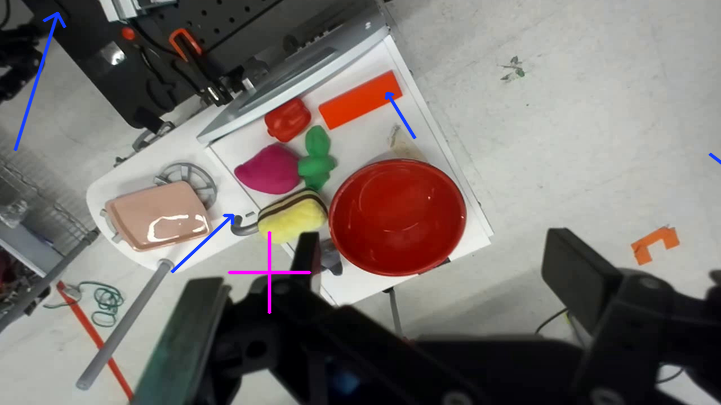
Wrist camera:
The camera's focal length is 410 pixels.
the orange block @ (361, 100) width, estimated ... 1.2 inches.
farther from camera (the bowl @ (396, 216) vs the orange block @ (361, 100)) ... The bowl.
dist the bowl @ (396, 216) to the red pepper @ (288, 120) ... 7.5 inches.
